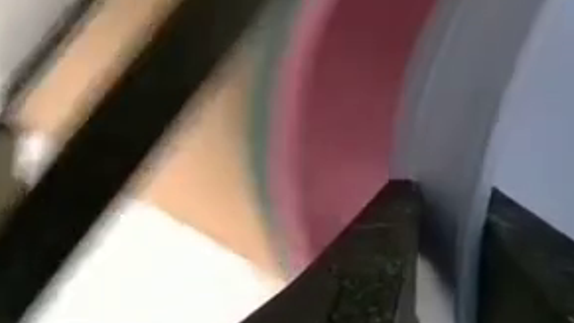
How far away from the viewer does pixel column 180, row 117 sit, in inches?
3 inches
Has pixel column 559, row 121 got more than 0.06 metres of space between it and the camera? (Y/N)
Y
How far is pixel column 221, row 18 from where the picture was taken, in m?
0.08 metres
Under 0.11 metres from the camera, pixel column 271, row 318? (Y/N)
Y
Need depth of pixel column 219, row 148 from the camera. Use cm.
24 centimetres
